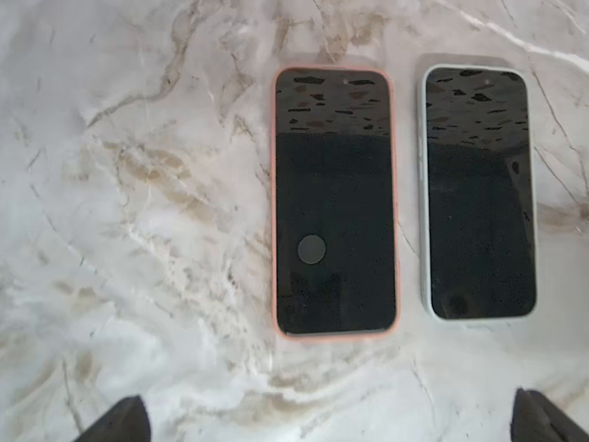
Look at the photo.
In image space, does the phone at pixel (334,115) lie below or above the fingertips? Above.
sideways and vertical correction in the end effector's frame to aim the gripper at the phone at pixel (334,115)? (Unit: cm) Right by 0.4 centimetres, then up by 2.2 centimetres.
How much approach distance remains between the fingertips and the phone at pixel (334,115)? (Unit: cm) 16.7 centimetres.
